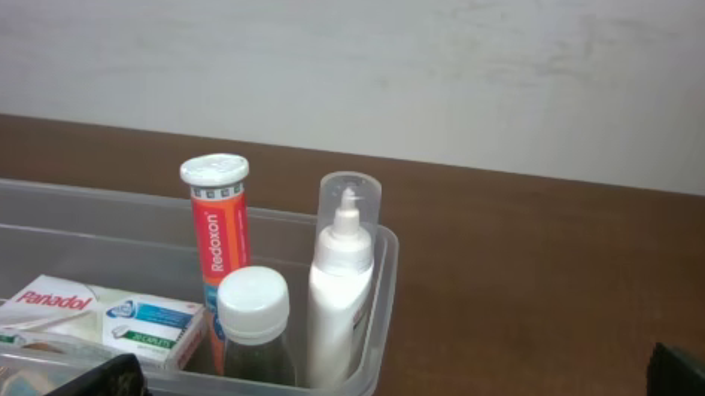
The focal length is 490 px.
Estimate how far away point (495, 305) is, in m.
0.389
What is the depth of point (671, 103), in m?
0.549
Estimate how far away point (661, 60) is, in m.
0.530
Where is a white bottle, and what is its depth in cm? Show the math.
Location: (343, 264)
Edge pixels: (310, 285), (366, 292)
Size in pixels = sqrt((366 - 310)^2 + (292 - 285)^2) = 56 px
Real size ≈ 2.8 cm
Depth = focal length * real size / size in pixels = 490 * 2.8 / 56 = 24.5 cm
